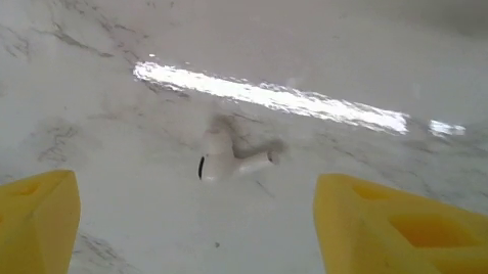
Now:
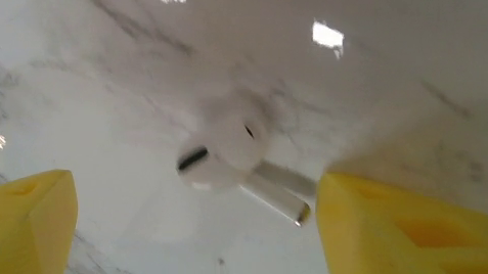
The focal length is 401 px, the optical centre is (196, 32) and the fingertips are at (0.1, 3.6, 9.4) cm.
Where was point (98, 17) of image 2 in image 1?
[135, 83]
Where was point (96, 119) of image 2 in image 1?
[131, 149]
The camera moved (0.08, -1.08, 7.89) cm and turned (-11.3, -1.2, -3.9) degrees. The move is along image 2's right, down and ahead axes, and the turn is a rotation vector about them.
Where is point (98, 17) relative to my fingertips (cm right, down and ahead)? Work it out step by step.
Same point in image 1: (135, 83)
Lens distortion: small
Without the rotation = (135, 83) rotated by (11.3, 1.2, 3.9) degrees = (143, 0)
Shift in x = 143 - 98 = 45 px
Pixels from centre = 143 - 196 = -53 px
Depth = (focal length × move right - pixels from centre × move ahead) / shift = (401 × 0.08 - (-53) × 7.89) / 45 = (32.08 - (-418.17)) / 45 = 450.25 / 45 = 10.0 cm
Right of the camera = (x - centre x) × depth / focal length = (98 - 196) × 10.0 / 401 = -2.4 cm
Down from the camera = (y - centre y) × depth / focal length = (17 - 32) × 10.0 / 401 = -0.4 cm
Offset = (right, down, depth) - fingertips = (-2.4, -0.4, 10.0) - (0.1, 3.6, 9.4) = (-2.5, -4.0, 0.6) cm
Is that point where the fingertips would close? no
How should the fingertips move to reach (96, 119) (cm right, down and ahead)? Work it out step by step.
Same point in image 1: (131, 149)
Lens distortion: small
Without the rotation = (131, 149) rotated by (11.3, 1.2, 3.9) degrees = (137, 62)
Shift in y = 62 - 119 = -57 px
Pixels from centre = 62 - 32 = 30 px
Depth = (focal length × move down - pixels from centre × move ahead) / shift = (401 × (-1.08) - 30 × 7.89) / (-57) = (-433.08 - 236.7) / (-57) = -669.78 / (-57) = 11.8 cm
Right of the camera = (x - centre x) × depth / focal length = (96 - 196) × 11.8 / 401 = -2.9 cm
Down from the camera = (y - centre y) × depth / focal length = (119 - 32) × 11.8 / 401 = 2.6 cm
Offset = (right, down, depth) - fingertips = (-2.9, 2.6, 11.8) - (0.1, 3.6, 9.4) = (-3.0, -1.0, 2.4) cm
Is that point where the fingertips would close? no
